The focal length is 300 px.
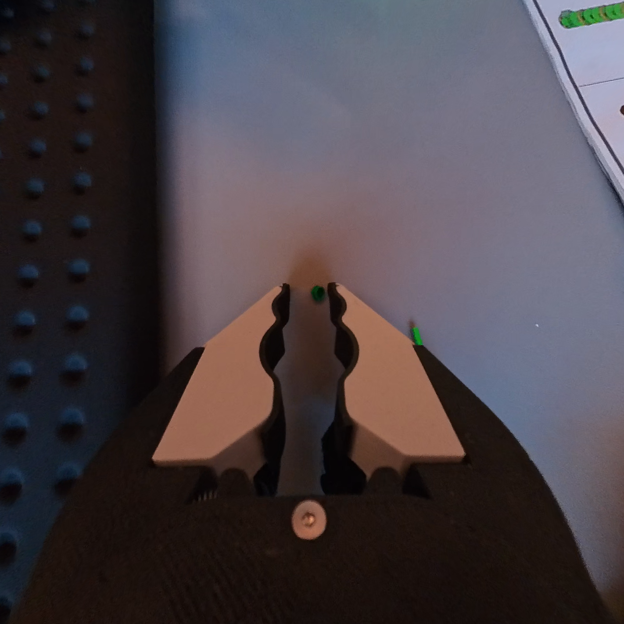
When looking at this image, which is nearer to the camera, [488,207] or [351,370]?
[351,370]

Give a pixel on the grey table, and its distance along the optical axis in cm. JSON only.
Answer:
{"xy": [381, 152], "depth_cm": 17.1}

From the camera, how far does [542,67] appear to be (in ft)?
0.60

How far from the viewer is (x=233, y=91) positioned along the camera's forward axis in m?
0.18

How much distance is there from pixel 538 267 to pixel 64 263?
235 millimetres

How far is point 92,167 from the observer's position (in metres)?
0.14

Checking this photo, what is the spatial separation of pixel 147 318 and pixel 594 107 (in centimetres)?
27.6

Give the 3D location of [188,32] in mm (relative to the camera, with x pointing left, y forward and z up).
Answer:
(77, 186, 174)

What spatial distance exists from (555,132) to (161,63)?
239mm

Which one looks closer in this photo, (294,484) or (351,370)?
(351,370)

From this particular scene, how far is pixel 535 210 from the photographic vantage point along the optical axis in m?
0.16

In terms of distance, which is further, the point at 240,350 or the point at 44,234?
the point at 44,234

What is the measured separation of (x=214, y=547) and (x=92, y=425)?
0.352 feet

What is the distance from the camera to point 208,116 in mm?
175

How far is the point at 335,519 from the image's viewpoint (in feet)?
0.16

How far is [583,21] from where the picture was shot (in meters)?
0.19

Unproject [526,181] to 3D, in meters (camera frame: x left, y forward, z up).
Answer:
(-0.122, 0.168, 0.074)

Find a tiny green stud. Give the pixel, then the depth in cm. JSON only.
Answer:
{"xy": [317, 293], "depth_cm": 15.6}

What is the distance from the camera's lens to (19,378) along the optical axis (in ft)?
0.42
